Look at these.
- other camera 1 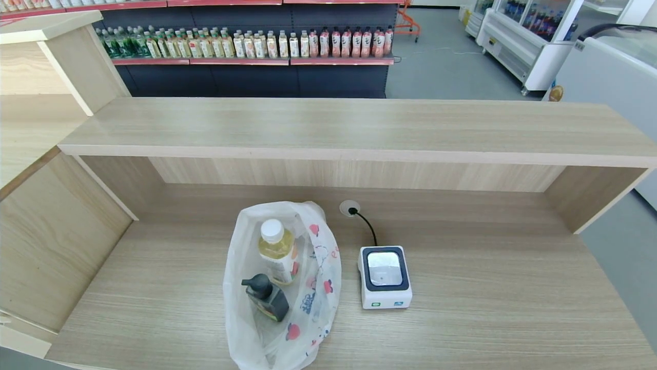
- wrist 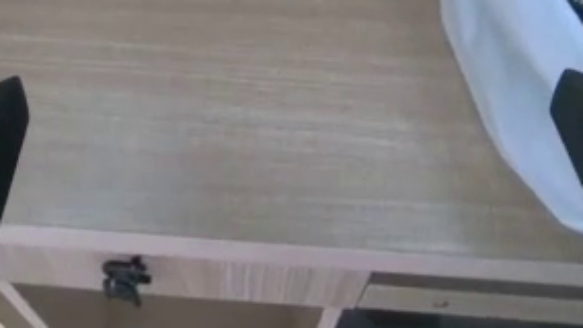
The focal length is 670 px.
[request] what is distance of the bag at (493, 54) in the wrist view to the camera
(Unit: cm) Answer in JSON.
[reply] {"answer_cm": 36.7}
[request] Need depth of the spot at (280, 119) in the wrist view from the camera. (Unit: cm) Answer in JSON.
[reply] {"answer_cm": 40.0}
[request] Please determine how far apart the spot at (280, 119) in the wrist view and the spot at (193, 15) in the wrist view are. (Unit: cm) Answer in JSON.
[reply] {"answer_cm": 9.6}
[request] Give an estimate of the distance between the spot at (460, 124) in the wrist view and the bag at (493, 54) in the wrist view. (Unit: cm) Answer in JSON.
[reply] {"answer_cm": 5.6}
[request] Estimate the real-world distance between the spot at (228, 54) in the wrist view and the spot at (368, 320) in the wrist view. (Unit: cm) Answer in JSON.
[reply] {"answer_cm": 74.4}
